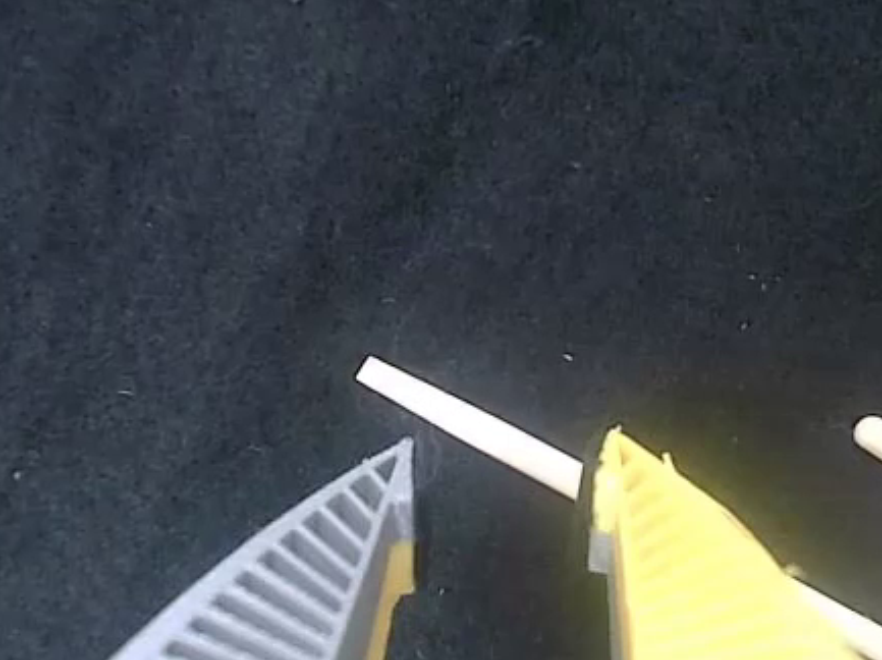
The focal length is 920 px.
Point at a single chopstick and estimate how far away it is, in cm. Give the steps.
Pixel: (443, 408)
Opposite edges: (359, 367), (580, 481)
Size in pixels = sqrt((580 - 359)^2 + (481 - 367)^2) = 249 px
True size: about 4.0 cm
Depth = focal length * true size / size in pixels = 920 * 4.0 / 249 = 14.8 cm
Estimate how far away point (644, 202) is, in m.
0.152
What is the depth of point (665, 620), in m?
0.095
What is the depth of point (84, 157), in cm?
14.8
